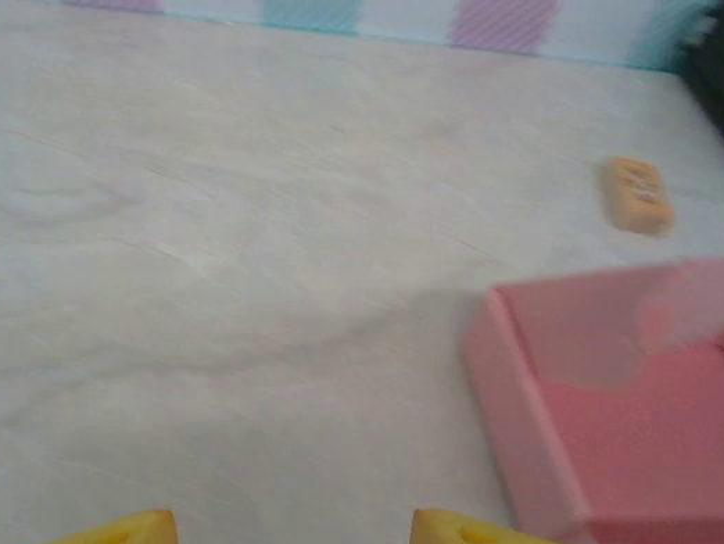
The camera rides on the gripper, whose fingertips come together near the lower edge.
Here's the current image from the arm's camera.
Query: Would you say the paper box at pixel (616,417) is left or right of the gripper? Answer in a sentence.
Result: The paper box at pixel (616,417) lies to the gripper's right.
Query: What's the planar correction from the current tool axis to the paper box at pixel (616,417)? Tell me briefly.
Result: Move 6.0 in right and 2.9 in down.
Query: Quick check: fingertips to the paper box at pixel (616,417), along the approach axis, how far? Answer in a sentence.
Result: Projected onto the approach axis, the distance from the fingertips to the paper box at pixel (616,417) comes to 5.6 in.
